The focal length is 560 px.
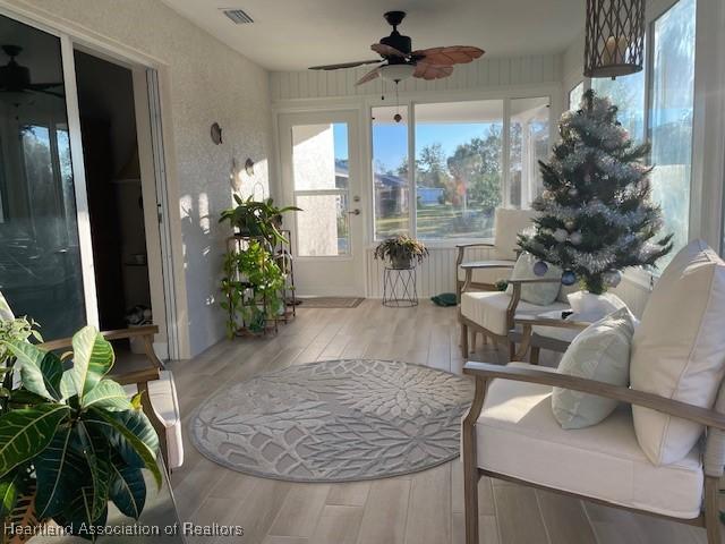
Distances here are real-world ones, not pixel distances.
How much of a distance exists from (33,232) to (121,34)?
139 centimetres

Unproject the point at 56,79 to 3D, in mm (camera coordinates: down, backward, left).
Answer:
(-1018, -2949, 1624)

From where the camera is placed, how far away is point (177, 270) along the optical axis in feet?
13.4

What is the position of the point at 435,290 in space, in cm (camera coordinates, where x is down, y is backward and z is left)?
(21, -619, -81)

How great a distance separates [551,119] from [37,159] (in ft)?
15.5

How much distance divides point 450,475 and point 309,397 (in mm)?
1144

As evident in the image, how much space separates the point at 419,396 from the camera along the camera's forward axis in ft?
10.6

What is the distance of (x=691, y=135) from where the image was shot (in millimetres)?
2742

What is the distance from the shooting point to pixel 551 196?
3.00 metres

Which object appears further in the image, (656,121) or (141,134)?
(141,134)

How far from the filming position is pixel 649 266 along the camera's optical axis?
3.23 metres

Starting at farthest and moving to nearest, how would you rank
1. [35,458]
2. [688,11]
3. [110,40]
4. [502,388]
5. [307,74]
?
[307,74]
[110,40]
[688,11]
[502,388]
[35,458]

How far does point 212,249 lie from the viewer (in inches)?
181

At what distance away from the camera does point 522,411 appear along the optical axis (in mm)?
1829

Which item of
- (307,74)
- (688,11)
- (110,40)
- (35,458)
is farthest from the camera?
(307,74)

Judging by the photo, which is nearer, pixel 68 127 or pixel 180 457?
pixel 180 457

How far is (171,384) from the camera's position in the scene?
2.43 meters

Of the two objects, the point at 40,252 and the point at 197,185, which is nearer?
the point at 40,252

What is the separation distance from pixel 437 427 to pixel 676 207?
5.77ft

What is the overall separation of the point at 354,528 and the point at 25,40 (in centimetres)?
273

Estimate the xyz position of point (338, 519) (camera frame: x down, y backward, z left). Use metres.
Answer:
(0.93, -2.08, 0.09)

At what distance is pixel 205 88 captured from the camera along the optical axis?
14.7ft

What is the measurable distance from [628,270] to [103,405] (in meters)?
3.32
